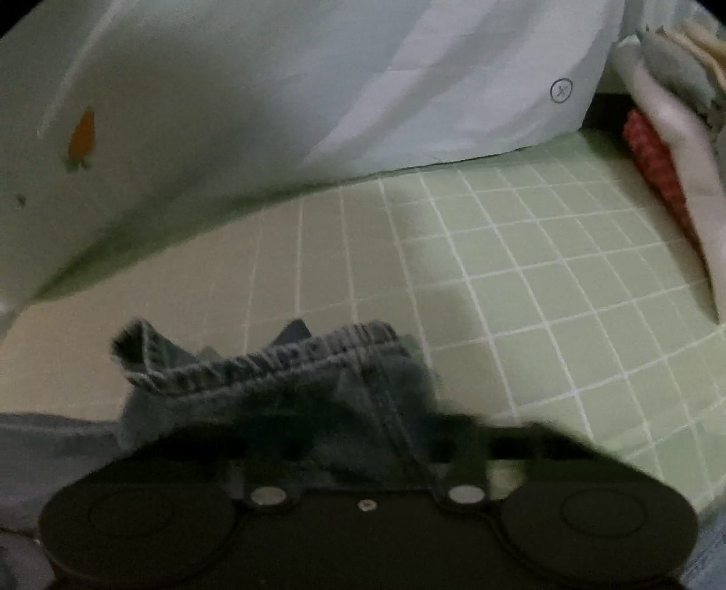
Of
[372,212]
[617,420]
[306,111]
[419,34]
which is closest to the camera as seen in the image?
[617,420]

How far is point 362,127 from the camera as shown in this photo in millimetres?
269

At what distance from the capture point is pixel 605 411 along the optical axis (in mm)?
170

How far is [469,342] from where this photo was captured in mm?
217

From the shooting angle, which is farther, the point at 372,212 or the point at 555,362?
the point at 372,212

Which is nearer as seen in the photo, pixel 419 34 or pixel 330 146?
pixel 419 34

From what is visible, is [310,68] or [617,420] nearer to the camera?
[617,420]

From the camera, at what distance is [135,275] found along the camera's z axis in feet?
1.03

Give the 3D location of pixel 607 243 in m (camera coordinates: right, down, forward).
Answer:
(0.236, -0.072, 0.270)

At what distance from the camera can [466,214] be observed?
309mm

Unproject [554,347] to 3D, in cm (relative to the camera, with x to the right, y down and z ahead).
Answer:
(12.6, 2.2, 20.6)

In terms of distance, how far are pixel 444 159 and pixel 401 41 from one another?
0.409 feet

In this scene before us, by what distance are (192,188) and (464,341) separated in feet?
0.94

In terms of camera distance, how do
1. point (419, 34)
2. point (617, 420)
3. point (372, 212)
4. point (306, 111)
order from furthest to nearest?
point (372, 212)
point (306, 111)
point (419, 34)
point (617, 420)

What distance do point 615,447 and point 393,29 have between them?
1.116ft

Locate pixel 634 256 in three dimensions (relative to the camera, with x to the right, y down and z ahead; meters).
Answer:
(0.260, -0.058, 0.254)

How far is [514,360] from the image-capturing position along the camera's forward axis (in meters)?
0.20

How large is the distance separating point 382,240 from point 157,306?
0.22m

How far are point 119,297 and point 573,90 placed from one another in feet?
1.69

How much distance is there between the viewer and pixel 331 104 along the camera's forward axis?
0.818ft

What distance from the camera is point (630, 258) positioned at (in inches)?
9.98

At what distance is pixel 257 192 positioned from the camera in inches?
12.36

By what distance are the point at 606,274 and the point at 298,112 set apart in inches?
12.02
